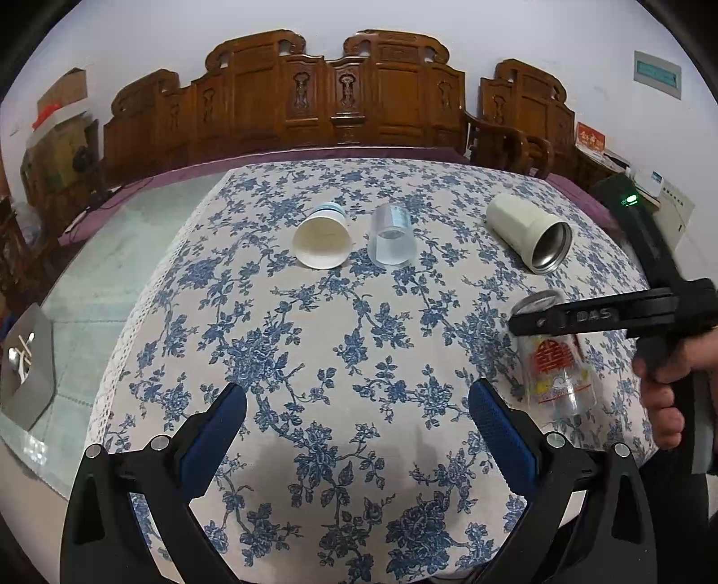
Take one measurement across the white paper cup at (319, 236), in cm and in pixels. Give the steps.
True size ≈ 6.8 cm
Edge pixels: (292, 242), (348, 231)
Size in the image = √((348 − 292)² + (242 − 231)²) = 57 px
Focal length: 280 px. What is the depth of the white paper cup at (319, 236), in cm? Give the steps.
Distance from the camera = focal length × true size ÷ size in the image = 280 × 6.8 ÷ 57 = 33.4 cm
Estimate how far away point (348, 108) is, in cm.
107.8
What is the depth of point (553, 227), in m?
0.331
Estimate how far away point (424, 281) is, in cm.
32.8
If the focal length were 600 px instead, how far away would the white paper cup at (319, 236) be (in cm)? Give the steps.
Distance from the camera = focal length × true size ÷ size in the image = 600 × 6.8 ÷ 57 = 71.6 cm
